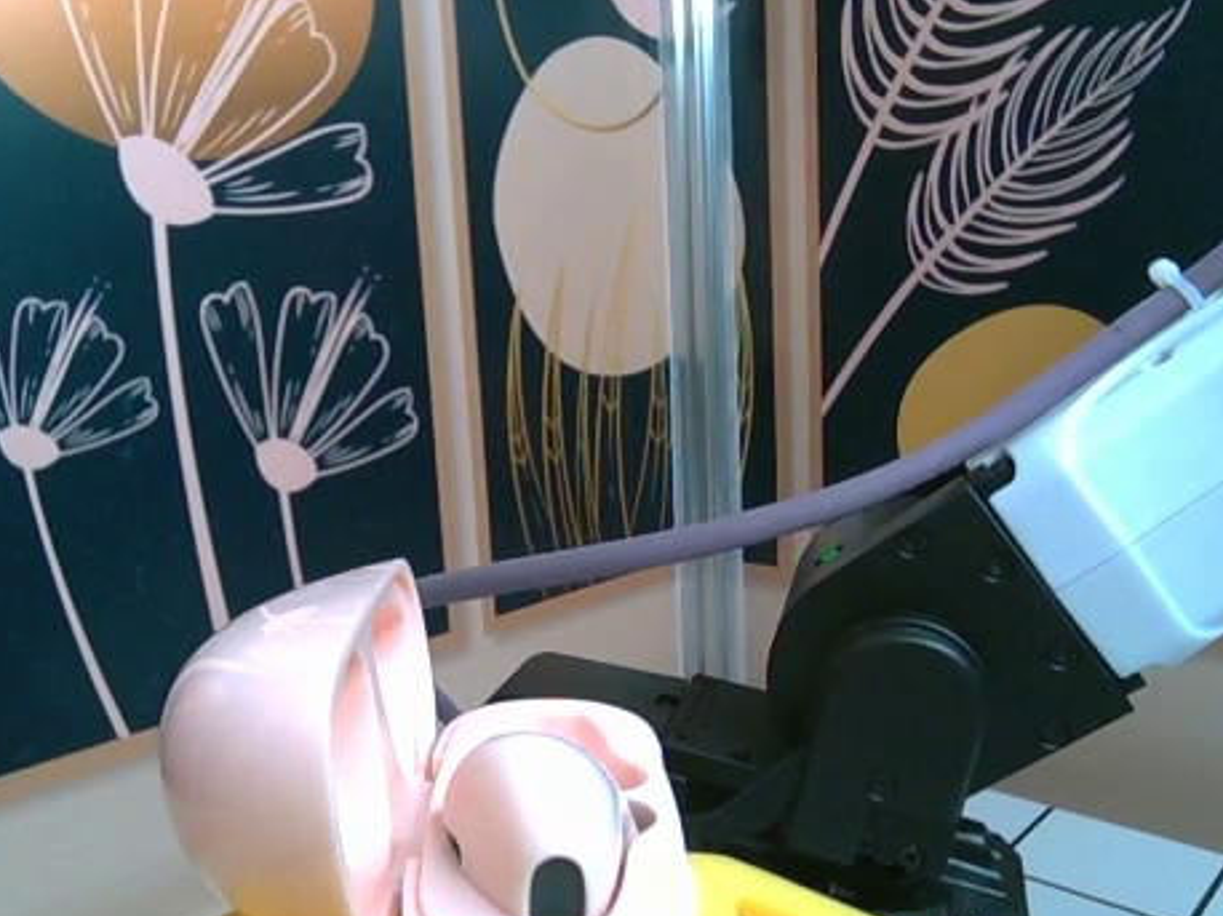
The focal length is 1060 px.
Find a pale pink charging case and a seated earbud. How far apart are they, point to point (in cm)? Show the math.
Pale pink charging case: pixel (308, 765), depth ~ 6.8 cm
Seated earbud: pixel (538, 823), depth ~ 6.9 cm
Gap across the image ~ 1.5 cm
Depth gap = 6.9 - 6.8 = 0.1 cm
Distance = sqrt(gap across the image**2 + depth gap**2) = sqrt(1.5**2 + 0.1**2) = 1.5 cm
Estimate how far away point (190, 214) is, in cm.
57.8
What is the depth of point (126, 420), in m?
0.56
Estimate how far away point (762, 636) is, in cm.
90.6
